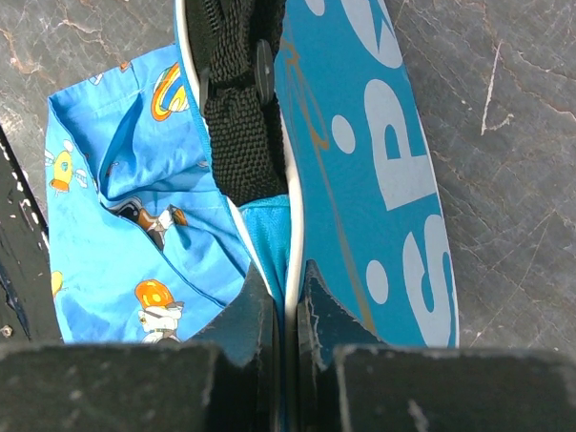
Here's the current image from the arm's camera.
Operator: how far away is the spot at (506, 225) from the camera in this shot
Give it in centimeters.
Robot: The depth is 30.1 cm.
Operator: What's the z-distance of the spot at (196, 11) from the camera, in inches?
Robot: Maybe 4.2 in.
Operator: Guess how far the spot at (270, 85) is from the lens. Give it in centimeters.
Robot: Looks like 10.1 cm.
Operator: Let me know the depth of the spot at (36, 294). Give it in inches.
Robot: It's about 15.3 in away.
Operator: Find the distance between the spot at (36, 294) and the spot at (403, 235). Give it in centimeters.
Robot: The distance is about 35.0 cm.
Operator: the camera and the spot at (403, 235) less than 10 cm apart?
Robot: No
